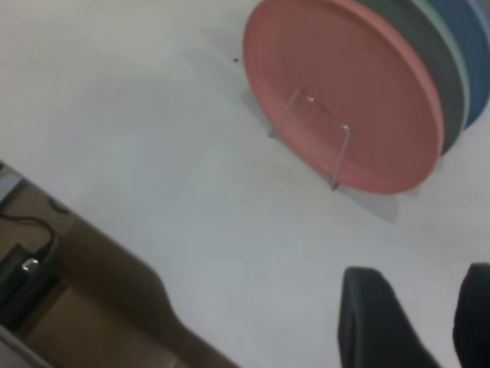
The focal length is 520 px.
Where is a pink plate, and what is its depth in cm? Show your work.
Position in the image: (314, 41)
Opposite edges: (259, 4), (429, 175)
Size in the image = sqrt((429 - 259)^2 + (175 - 4)^2) = 241 px
Actual size ≈ 19.2 cm
Distance = focal length * actual size / size in the image = 520 * 19.2 / 241 = 41.4 cm
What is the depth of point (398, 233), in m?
0.505
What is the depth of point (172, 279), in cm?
48.7
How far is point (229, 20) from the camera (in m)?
0.602
